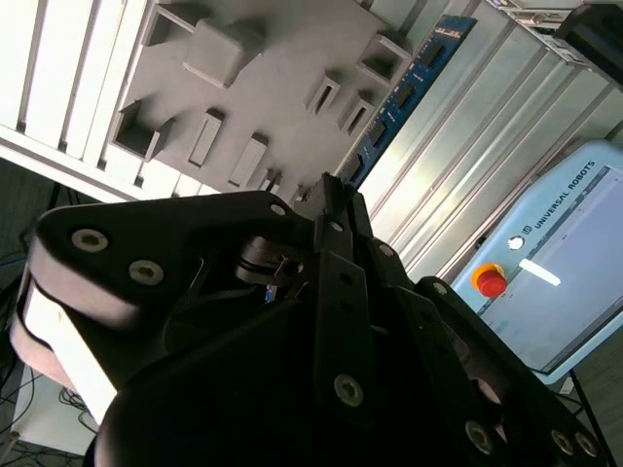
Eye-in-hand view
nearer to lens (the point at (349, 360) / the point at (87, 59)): The point at (349, 360)
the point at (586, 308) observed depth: 468 mm
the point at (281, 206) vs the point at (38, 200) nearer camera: The point at (281, 206)
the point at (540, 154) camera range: 395 mm
